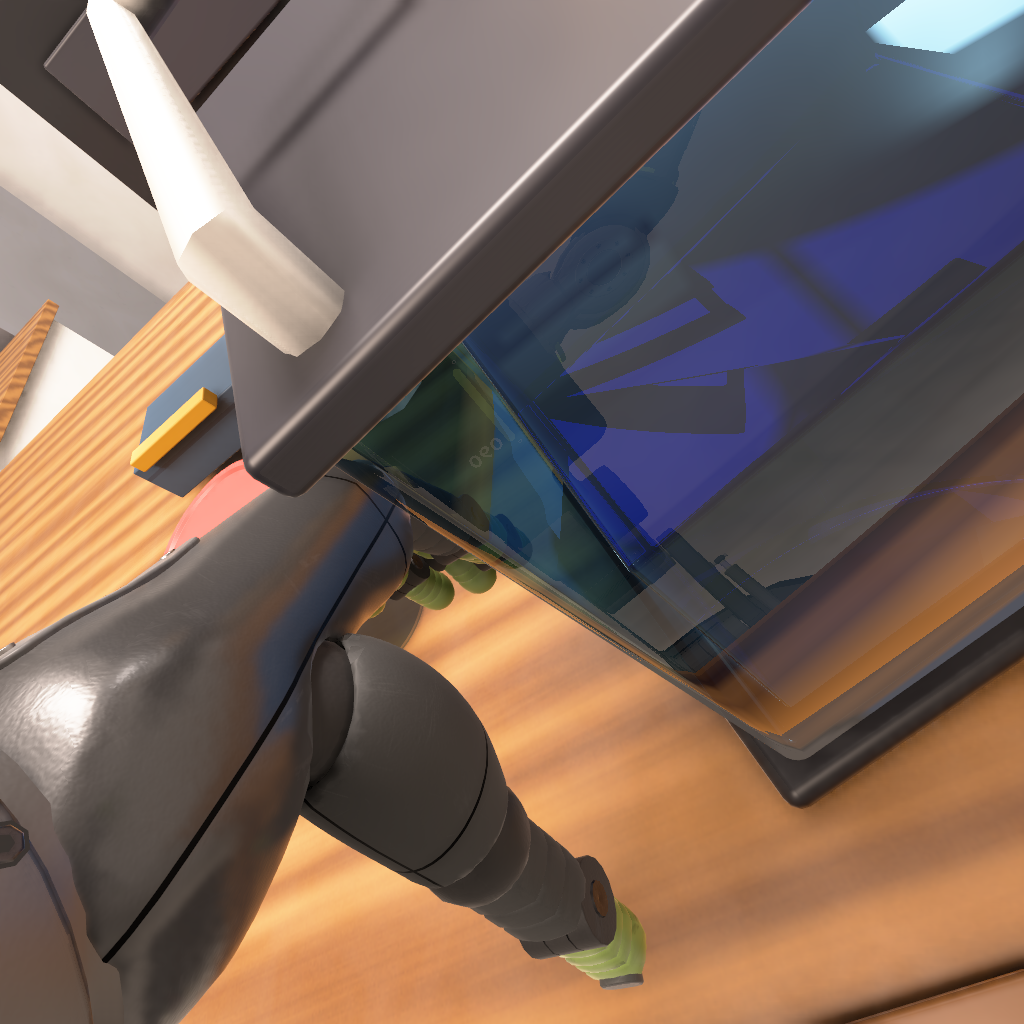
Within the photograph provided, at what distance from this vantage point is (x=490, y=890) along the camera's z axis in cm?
11.2

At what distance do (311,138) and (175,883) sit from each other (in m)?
0.110

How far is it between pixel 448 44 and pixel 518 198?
0.155 ft

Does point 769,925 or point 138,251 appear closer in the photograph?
point 769,925

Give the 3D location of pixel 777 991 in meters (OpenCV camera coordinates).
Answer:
(0.089, 0.161, 0.213)

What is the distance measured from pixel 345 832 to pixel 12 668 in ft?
0.167

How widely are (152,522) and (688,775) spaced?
649 mm

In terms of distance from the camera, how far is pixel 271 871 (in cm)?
8.0

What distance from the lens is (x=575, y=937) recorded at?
0.129 meters

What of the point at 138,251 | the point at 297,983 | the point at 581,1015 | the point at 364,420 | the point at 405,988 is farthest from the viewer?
the point at 138,251

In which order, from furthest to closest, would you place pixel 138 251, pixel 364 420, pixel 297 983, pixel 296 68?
pixel 138 251, pixel 297 983, pixel 296 68, pixel 364 420

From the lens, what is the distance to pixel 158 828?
6.5 centimetres

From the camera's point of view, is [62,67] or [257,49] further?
[62,67]

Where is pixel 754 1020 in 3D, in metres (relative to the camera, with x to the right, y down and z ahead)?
(0.082, 0.171, 0.213)

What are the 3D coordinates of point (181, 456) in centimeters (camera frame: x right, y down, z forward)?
(-30.3, -5.1, 58.1)

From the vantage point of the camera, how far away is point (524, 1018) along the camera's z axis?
0.255m

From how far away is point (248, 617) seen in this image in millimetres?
86

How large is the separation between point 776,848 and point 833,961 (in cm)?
3.5

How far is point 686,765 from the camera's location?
0.262 meters

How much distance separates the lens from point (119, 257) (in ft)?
8.405

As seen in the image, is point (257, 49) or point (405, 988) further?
point (405, 988)

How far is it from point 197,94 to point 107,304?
7.671 feet

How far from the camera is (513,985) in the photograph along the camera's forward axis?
26.3 cm
